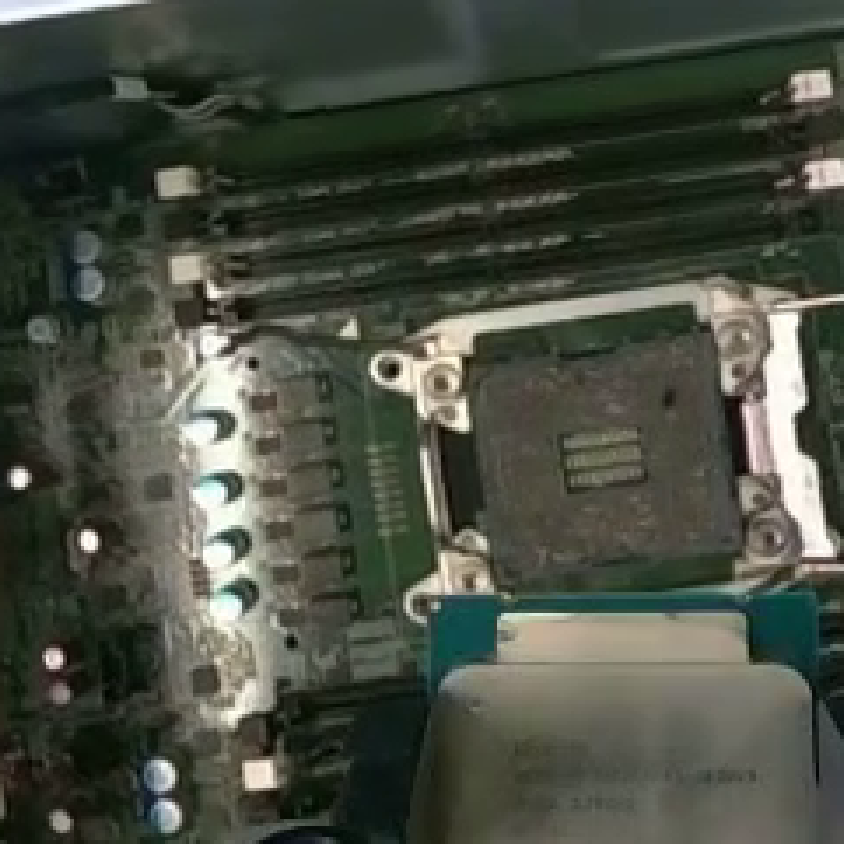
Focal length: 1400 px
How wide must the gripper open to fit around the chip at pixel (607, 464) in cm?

5.9 cm

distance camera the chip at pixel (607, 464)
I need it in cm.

32.4 cm

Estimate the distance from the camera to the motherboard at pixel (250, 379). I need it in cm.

33.0 cm

